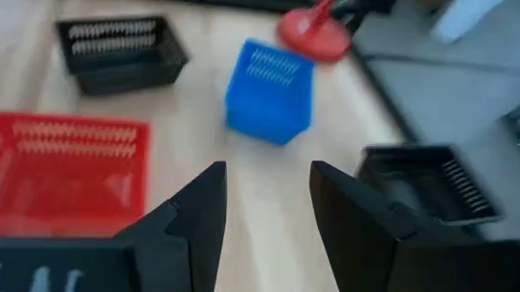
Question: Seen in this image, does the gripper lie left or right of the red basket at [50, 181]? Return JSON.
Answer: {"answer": "right"}

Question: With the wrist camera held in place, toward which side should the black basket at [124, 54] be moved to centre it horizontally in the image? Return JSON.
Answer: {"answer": "right"}

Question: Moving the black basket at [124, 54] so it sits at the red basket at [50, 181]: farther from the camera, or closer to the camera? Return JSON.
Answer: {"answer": "closer"}

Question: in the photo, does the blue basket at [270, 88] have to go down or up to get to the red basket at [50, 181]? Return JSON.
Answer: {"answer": "down"}

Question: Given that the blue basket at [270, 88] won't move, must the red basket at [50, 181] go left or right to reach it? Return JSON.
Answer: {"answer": "right"}

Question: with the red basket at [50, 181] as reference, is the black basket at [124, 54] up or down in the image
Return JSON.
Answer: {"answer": "up"}

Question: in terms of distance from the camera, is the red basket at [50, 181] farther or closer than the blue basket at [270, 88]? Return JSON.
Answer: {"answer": "closer"}

